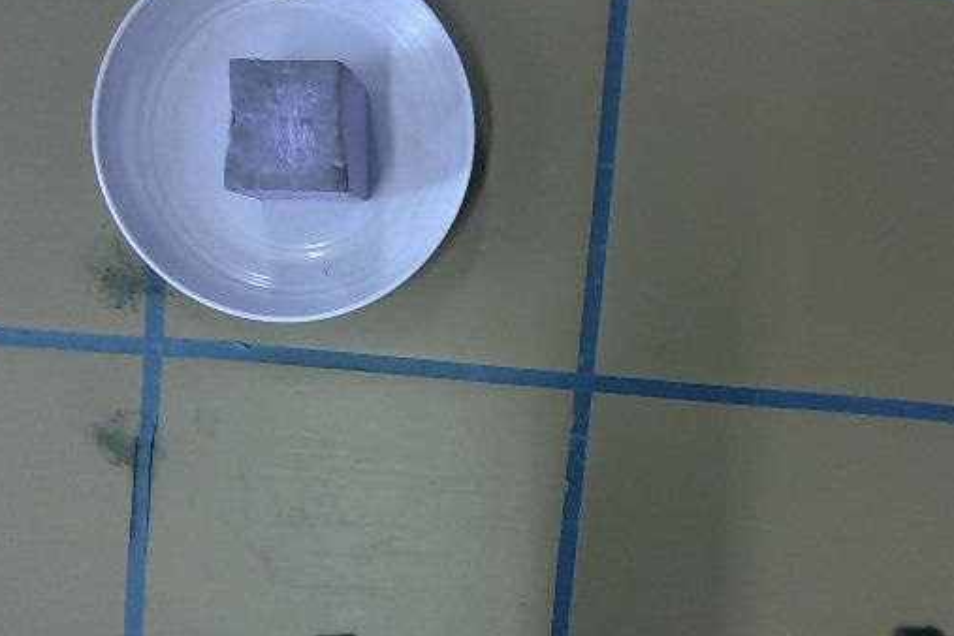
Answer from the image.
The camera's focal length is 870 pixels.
Is a left pan the correct fix for the purple block at (302, 111) being off-centre? yes
If someone looks at this photo as it is, which side, right or left, should they search for the plate at (292, 260)? left
